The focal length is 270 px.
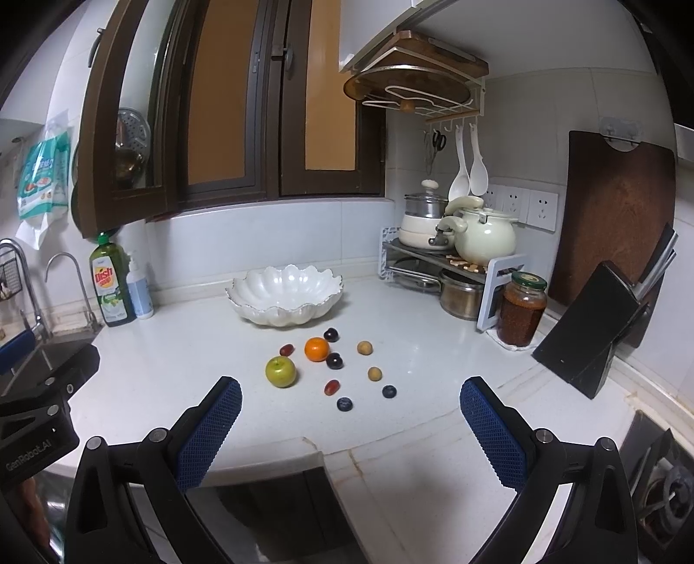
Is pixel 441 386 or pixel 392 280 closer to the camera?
pixel 441 386

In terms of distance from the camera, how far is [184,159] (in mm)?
655

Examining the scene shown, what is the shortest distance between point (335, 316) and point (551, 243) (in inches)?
21.58

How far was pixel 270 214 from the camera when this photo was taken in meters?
0.70

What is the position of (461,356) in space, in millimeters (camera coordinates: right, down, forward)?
(210, 111, 470)

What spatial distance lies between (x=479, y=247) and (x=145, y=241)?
0.87 m

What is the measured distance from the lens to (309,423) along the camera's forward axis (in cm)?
33.1

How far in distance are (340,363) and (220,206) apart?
1.906 ft

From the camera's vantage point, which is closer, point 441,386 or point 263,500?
point 263,500

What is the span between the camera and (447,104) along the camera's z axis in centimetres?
50.6

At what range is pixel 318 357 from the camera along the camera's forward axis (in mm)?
451

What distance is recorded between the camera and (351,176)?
809mm

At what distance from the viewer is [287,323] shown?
1.780ft

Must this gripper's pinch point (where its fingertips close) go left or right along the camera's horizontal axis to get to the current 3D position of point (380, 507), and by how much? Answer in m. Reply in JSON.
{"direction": "right", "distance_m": 0.030}

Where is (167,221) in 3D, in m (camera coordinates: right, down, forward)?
(-0.507, -0.213, 0.591)

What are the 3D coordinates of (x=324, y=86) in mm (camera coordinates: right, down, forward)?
(-85, -682, 661)

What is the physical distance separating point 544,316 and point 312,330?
1.839 ft

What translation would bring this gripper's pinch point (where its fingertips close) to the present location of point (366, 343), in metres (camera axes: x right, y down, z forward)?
(0.028, 0.045, 0.349)

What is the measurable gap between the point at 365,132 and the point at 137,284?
82.3 centimetres

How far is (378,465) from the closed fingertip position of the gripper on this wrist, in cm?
21.5

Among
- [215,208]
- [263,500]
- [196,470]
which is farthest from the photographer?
[215,208]

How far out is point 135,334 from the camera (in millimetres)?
497

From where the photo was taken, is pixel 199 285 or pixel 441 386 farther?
pixel 199 285

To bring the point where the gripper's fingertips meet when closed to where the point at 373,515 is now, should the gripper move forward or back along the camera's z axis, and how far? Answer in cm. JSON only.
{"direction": "forward", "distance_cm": 7.9}

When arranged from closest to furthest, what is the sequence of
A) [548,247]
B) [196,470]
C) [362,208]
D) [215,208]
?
1. [196,470]
2. [548,247]
3. [215,208]
4. [362,208]

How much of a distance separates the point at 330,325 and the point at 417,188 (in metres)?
0.56

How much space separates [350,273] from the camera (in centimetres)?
85.7
